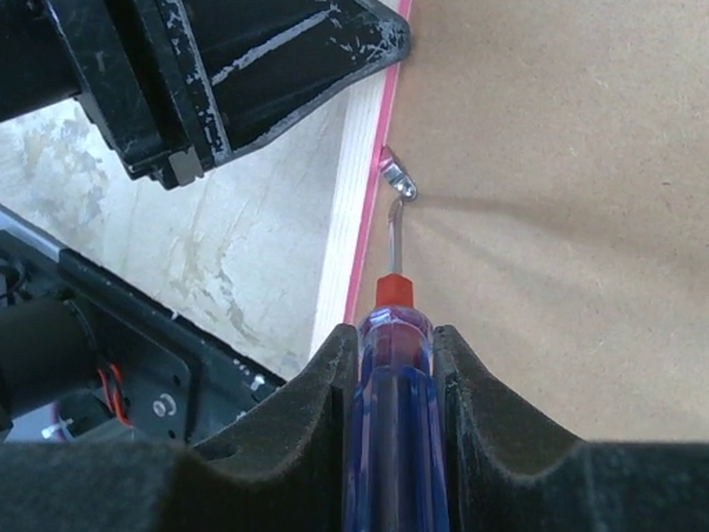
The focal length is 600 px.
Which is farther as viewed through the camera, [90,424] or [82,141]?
[90,424]

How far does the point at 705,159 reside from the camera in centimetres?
16.7

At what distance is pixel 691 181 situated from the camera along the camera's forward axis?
0.558 ft

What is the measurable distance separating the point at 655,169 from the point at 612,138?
1.6 centimetres

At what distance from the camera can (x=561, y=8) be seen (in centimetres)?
18.0

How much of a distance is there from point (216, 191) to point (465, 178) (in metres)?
0.139

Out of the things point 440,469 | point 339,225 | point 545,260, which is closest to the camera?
point 440,469

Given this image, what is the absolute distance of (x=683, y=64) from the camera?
16.4cm

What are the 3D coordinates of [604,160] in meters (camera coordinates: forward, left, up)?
(0.183, -0.079, 0.033)

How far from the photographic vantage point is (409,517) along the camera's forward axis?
0.098 meters

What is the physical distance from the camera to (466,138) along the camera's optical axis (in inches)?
8.24

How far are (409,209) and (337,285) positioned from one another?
54mm

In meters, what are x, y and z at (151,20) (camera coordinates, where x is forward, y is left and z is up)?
(0.138, 0.045, 0.055)

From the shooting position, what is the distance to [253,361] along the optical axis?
32.5cm

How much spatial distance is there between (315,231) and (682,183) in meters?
0.152

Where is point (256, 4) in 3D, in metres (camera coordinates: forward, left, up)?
(0.165, 0.026, 0.070)

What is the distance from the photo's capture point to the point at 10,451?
3.6cm

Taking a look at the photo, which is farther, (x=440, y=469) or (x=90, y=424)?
(x=90, y=424)

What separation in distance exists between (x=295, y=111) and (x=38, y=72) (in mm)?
68

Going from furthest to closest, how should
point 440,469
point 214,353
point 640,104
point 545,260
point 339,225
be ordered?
point 214,353, point 339,225, point 545,260, point 640,104, point 440,469

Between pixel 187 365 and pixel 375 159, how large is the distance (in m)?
0.171

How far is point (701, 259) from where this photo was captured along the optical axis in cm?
17.4

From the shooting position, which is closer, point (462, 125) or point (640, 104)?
point (640, 104)
